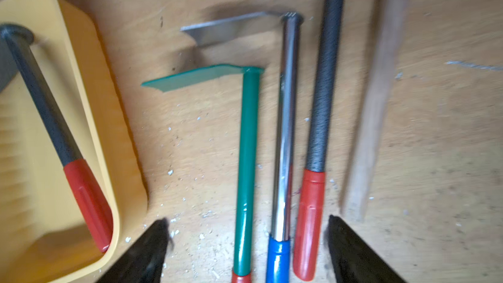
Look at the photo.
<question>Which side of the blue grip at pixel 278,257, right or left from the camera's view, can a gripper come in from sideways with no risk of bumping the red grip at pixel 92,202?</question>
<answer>right</answer>
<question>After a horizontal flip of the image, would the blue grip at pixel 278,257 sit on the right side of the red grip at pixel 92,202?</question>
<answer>no</answer>
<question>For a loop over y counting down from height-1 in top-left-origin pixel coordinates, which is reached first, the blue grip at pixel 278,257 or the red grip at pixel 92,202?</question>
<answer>the blue grip</answer>
